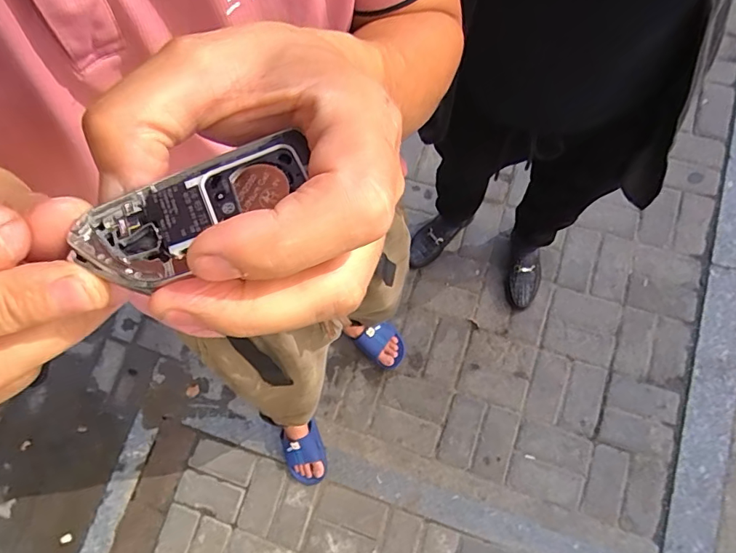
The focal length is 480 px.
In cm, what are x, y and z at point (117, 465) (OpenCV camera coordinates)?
(-74.1, 55.8, 142.0)

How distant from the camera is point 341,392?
4.622ft

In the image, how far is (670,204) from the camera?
1400 millimetres

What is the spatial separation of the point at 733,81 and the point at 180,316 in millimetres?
1785

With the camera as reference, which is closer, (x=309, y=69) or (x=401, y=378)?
(x=309, y=69)

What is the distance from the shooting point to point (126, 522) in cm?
137.8

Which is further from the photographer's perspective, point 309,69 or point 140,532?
point 140,532

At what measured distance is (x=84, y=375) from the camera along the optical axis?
1.505 m

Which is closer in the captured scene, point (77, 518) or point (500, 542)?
point (500, 542)

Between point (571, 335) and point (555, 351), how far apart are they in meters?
0.066

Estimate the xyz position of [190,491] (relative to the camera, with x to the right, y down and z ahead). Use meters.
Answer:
(-0.508, 0.616, 1.378)

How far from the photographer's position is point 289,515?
133.8 centimetres

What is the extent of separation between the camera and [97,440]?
144.8 cm

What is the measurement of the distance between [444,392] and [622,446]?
0.492 m

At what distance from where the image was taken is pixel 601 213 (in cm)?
139.4

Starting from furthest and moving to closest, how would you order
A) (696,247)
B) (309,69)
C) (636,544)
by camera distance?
1. (696,247)
2. (636,544)
3. (309,69)

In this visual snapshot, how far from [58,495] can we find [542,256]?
5.243ft

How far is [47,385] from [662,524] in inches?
71.16

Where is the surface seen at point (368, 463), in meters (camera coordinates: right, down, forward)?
(0.001, 0.522, 1.340)

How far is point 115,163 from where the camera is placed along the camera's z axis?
13.9 cm

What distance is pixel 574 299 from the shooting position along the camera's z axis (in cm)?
138.5

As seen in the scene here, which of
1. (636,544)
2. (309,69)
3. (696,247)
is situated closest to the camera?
(309,69)

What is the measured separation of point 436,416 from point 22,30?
128.1cm
